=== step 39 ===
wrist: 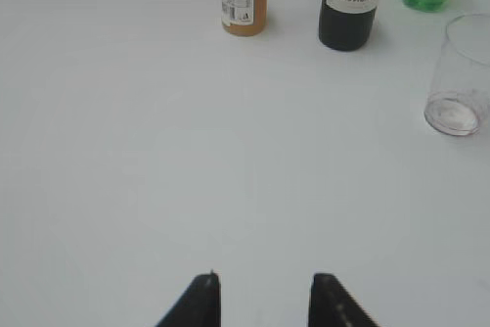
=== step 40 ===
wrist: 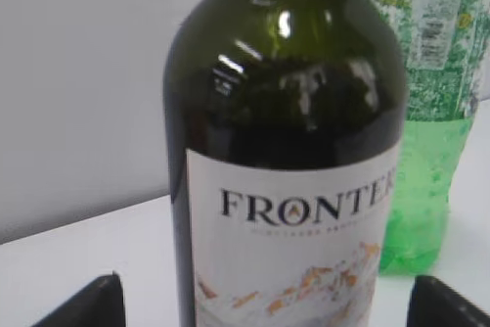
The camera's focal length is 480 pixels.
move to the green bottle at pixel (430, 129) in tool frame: Right by 3.0 inches, up by 0.8 inches, forward by 4.4 inches.
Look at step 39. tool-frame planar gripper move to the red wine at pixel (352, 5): Right by 3.5 inches, up by 2.8 inches.
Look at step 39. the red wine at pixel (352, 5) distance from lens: 18.6 inches.
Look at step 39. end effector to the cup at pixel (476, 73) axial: 11.5 inches.
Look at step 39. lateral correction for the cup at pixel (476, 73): Right.
